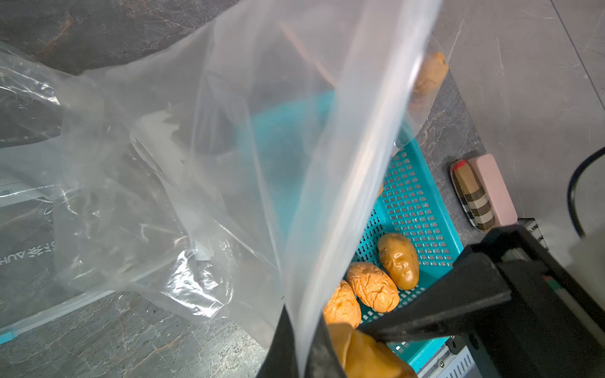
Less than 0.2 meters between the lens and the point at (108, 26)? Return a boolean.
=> false
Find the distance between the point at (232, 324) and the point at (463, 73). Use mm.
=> approx. 792 millimeters
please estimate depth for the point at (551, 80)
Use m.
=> approx. 0.464 meters
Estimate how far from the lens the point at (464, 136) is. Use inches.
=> approx. 21.2 inches
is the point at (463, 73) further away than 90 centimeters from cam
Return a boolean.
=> false
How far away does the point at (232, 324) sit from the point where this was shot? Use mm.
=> approx. 300 millimeters
